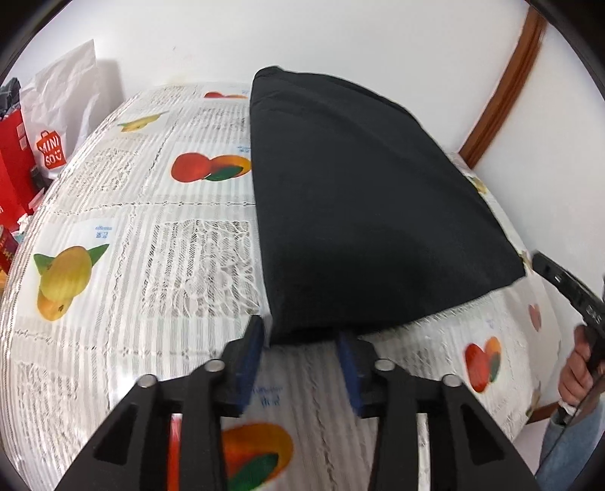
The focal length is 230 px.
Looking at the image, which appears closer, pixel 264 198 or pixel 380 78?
pixel 264 198

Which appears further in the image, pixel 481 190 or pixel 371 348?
pixel 481 190

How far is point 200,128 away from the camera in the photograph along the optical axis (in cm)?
24.4

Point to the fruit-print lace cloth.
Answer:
(132, 246)

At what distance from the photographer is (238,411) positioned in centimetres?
6.4

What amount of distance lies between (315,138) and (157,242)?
0.536 feet

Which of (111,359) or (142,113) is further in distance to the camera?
(142,113)

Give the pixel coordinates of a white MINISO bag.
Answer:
(57, 125)

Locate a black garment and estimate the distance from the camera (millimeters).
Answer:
(371, 204), 167 millimeters

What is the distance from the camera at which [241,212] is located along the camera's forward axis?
7.16 inches

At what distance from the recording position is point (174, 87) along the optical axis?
0.320m

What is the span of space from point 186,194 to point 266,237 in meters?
0.096

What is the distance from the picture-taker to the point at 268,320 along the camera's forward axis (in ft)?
0.452

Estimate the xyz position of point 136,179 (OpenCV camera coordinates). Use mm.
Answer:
(-156, -79, 173)

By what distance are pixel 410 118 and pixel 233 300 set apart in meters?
0.347

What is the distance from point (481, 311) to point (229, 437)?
0.263 m

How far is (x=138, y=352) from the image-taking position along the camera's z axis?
0.103m

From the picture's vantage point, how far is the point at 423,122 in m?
0.510

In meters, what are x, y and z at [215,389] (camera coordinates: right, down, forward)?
(-0.028, 0.044, 0.067)

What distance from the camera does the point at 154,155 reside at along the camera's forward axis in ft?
0.644
